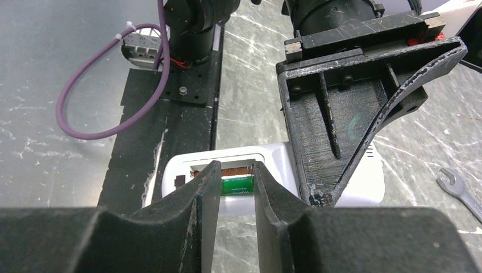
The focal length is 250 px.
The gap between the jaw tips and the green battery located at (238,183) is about 11 mm.
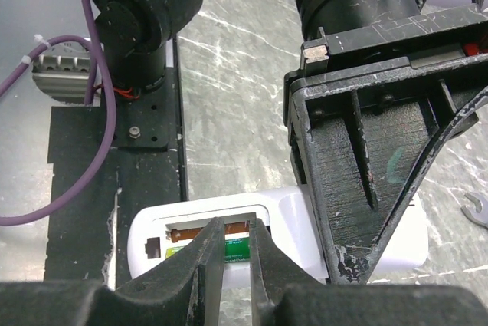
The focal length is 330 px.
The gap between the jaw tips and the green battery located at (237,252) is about 13 mm.
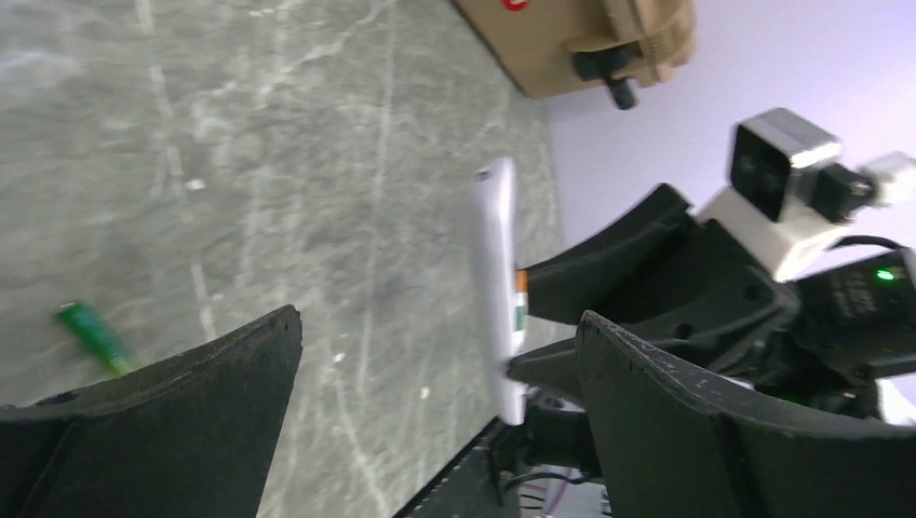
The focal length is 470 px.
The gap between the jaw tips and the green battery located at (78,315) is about 157 mm.
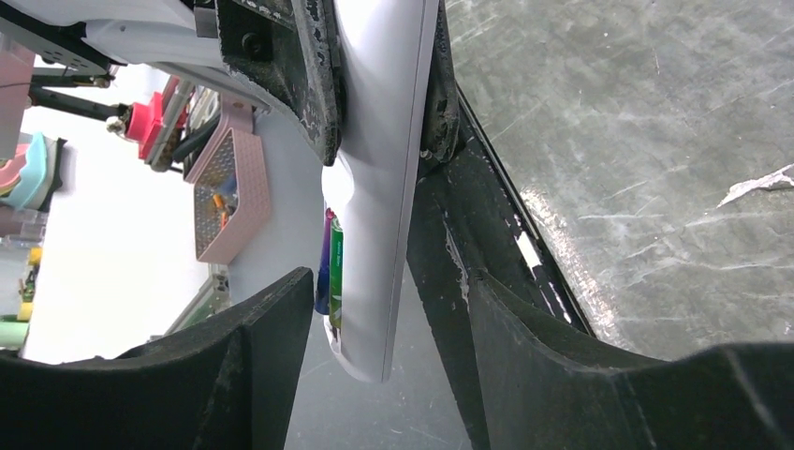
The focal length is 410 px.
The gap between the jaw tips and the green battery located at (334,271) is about 23 mm.
